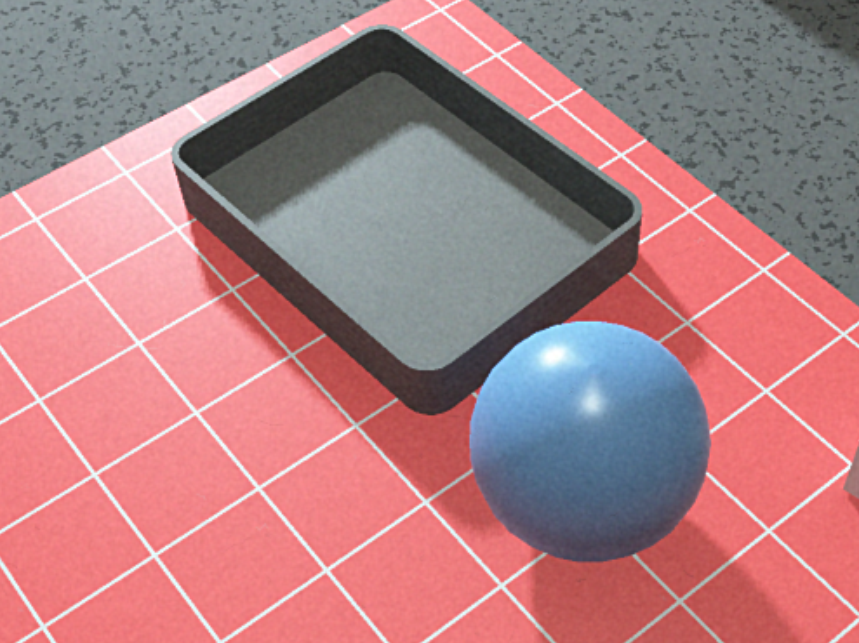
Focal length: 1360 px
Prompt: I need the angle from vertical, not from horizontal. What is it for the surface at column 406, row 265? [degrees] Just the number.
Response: 90

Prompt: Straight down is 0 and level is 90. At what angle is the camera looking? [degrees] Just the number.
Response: 39

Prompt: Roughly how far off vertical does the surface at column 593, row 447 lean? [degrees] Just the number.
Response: 54

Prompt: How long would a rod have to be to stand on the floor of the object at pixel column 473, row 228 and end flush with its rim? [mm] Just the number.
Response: 18

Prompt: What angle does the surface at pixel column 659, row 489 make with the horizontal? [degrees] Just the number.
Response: 64

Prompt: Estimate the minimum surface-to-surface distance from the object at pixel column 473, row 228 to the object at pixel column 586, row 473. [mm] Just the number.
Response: 18

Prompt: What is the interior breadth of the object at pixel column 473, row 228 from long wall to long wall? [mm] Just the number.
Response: 82

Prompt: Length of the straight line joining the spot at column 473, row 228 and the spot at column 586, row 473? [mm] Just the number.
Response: 125

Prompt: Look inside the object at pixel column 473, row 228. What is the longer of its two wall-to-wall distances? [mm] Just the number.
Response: 112

